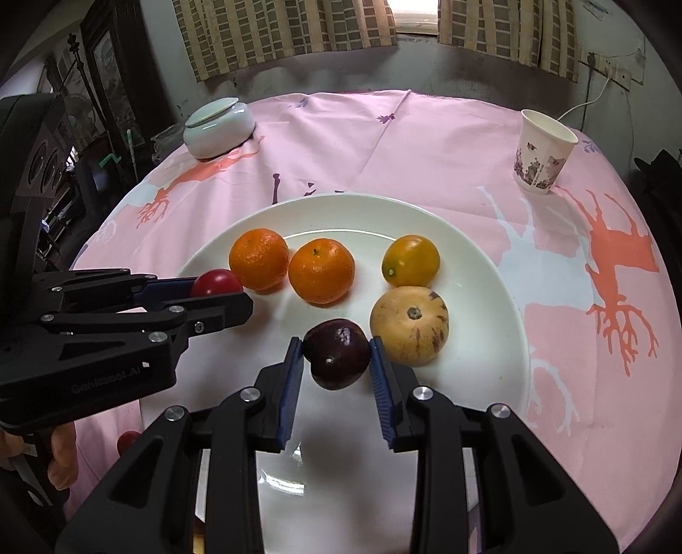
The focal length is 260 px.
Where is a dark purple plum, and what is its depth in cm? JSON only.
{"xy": [337, 354], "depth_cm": 10.5}
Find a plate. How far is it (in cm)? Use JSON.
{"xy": [469, 256], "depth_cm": 16.2}
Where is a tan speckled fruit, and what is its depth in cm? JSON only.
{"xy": [409, 326], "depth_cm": 13.4}
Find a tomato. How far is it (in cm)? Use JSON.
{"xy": [216, 282], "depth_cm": 13.5}
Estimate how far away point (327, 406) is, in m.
0.146
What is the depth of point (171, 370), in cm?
6.8
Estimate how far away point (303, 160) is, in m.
0.322
